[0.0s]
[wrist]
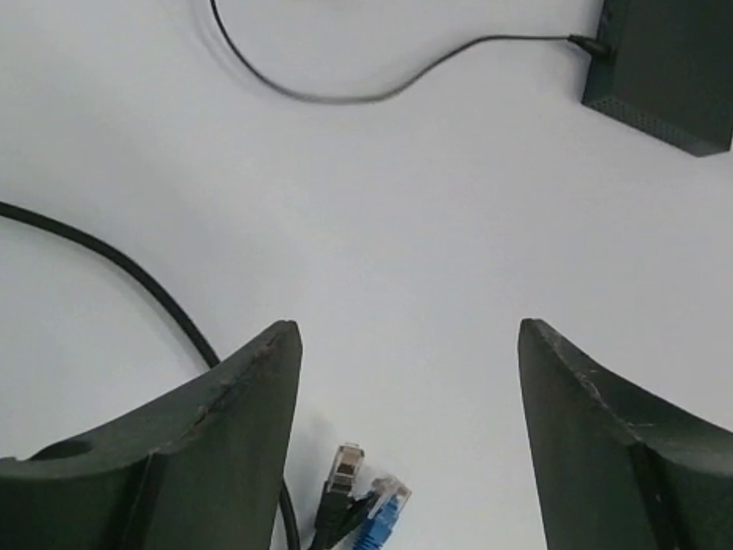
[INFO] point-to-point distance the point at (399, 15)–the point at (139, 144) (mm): 147
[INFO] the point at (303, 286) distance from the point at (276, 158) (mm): 63
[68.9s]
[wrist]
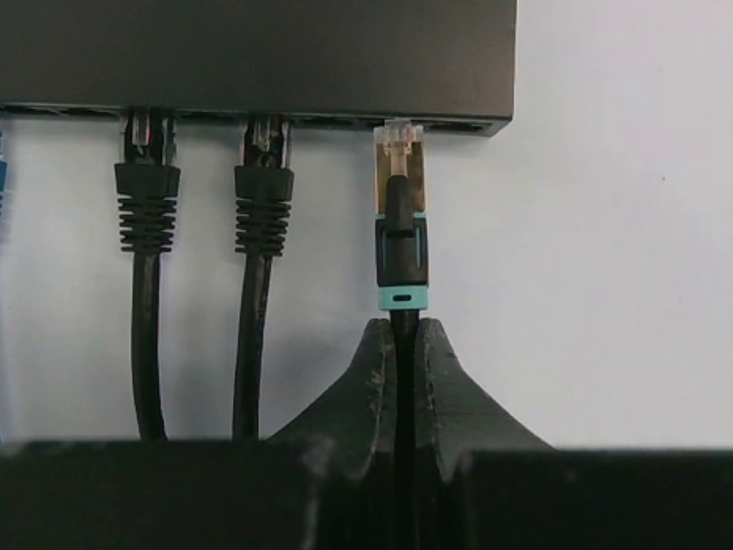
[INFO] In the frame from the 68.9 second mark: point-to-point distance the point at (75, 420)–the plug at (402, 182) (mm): 112
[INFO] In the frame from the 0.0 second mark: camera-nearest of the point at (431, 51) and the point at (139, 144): point at (139, 144)
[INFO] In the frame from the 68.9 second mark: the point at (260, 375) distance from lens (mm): 165
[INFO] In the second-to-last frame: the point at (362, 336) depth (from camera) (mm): 315
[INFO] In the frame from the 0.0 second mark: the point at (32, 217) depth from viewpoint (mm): 261
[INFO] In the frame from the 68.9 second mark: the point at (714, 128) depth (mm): 170
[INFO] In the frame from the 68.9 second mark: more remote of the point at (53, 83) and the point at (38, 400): point at (38, 400)
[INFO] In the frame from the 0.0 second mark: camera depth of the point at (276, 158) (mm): 301
